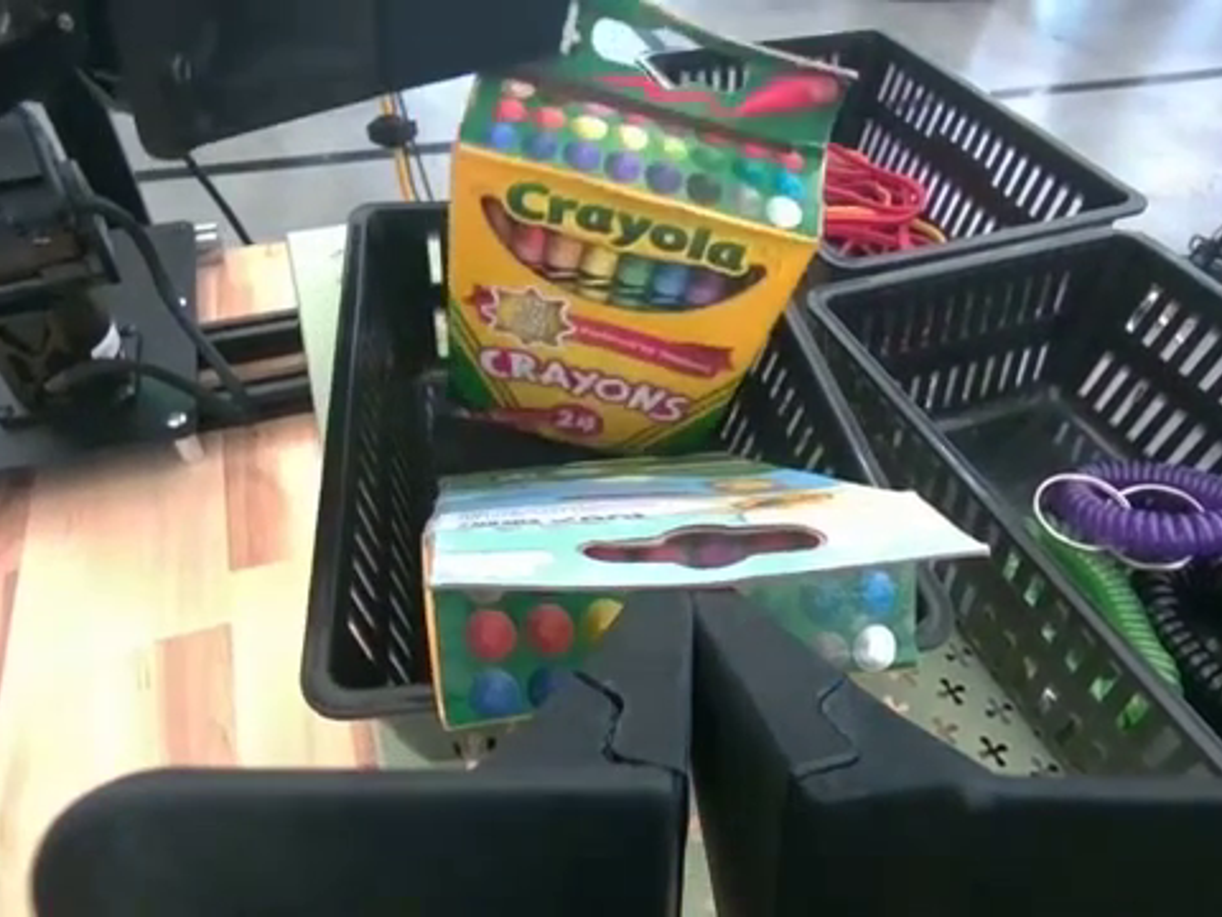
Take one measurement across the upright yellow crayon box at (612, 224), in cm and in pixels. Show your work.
Physical size ≈ 7.3 cm
Edge pixels: (452, 171), (795, 285)
Size in the image = √((795 − 452)² + (285 − 171)²) = 361 px
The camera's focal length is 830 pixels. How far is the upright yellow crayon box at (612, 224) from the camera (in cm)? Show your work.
Distance = focal length × physical size / size in the image = 830 × 7.3 / 361 = 16.8 cm
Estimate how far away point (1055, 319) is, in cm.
24.9
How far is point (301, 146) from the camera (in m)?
2.512
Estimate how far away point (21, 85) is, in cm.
14.7
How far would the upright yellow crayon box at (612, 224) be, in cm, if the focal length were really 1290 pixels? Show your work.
Distance = focal length × physical size / size in the image = 1290 × 7.3 / 361 = 26.1 cm
